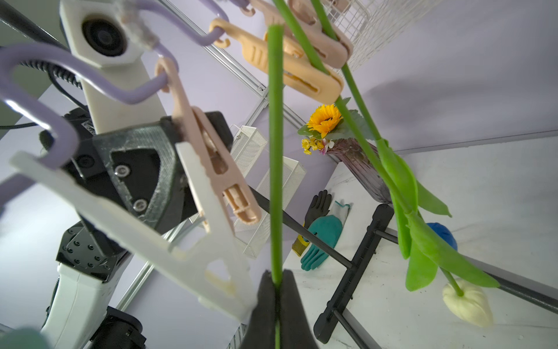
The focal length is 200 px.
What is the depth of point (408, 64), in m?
0.372
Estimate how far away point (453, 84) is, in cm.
35.1
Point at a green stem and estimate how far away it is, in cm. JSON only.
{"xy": [276, 29], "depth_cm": 5.6}
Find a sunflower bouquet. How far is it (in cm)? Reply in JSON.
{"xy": [326, 127], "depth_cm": 37.3}
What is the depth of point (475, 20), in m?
0.270
